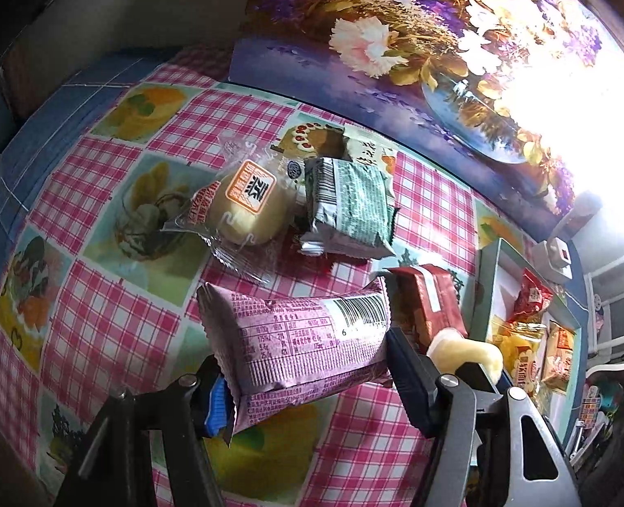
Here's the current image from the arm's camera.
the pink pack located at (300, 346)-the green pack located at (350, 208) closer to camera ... The pink pack.
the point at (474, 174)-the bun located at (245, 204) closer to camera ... The bun located at (245, 204).
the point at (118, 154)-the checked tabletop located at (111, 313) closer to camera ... The checked tabletop located at (111, 313).
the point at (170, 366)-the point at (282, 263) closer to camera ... The point at (170, 366).
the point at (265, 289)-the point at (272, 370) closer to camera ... The point at (272, 370).
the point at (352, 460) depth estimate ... 5.6 inches.
